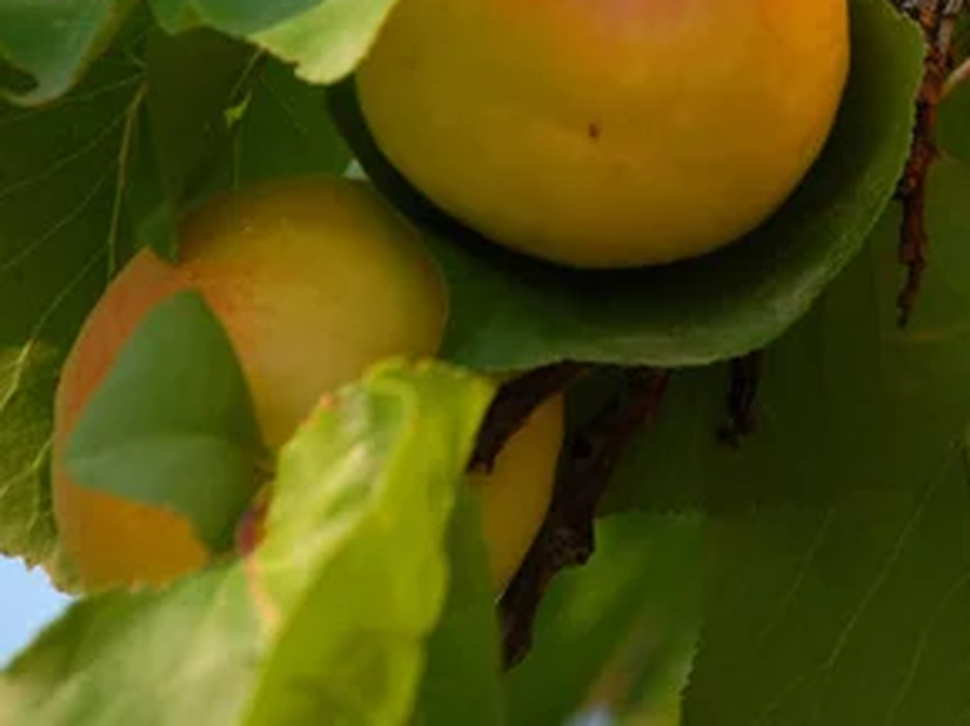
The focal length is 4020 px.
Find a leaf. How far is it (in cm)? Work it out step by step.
Pixel: (710, 282)
Endpoints: (449, 336), (904, 155)
Size in pixels = sqrt((904 - 449)^2 + (336 - 155)^2) = 490 px
Physical size: about 4.8 cm
Distance = focal length * physical size / size in pixels = 4020 * 4.8 / 490 = 39.4 cm
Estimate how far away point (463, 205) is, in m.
0.385
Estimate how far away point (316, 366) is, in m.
0.373
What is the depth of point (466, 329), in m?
0.378
